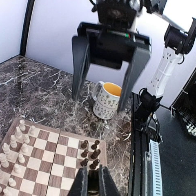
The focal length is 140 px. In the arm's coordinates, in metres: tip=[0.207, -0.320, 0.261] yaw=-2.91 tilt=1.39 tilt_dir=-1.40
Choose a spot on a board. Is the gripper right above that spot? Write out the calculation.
Board: pixel (65, 155)
Spot straight below the gripper: (93, 172)
Error right in the picture ≈ -0.004 m
Error up in the picture ≈ 0.150 m
Picture right, in the arm's axes = (cos(yaw), sin(yaw)) = (cos(-2.91), sin(-2.91)) = (-0.973, -0.230)
Picture up, in the arm's axes = (-sin(yaw), cos(yaw)) = (0.230, -0.973)
Move = error right × picture right + error up × picture up = -0.004 × (-0.973, -0.230) + 0.150 × (0.230, -0.973) = (0.038, -0.145) m
Target = tip + move = (0.207, -0.320) + (0.038, -0.145) = (0.245, -0.465) m
Distance to move = √(0.038² + (-0.145)²) = 0.150 m
Lined up (within 0.02 m)? 0.150 ≥ 0.02, so no
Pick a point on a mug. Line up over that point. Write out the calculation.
Mug: pixel (108, 99)
Spot straight below the gripper: (93, 172)
Error right in the picture ≈ 0.105 m
Error up in the picture ≈ 0.346 m
Picture right, in the arm's axes = (cos(yaw), sin(yaw)) = (cos(-2.91), sin(-2.91)) = (-0.973, -0.230)
Picture up, in the arm's axes = (-sin(yaw), cos(yaw)) = (0.230, -0.973)
Move = error right × picture right + error up × picture up = 0.105 × (-0.973, -0.230) + 0.346 × (0.230, -0.973) = (-0.023, -0.361) m
Target = tip + move = (0.207, -0.320) + (-0.023, -0.361) = (0.184, -0.681) m
Distance to move = √((-0.023)² + (-0.361)²) = 0.362 m
Lined up already (within 0.02 m)? 0.362 ≥ 0.02, so no
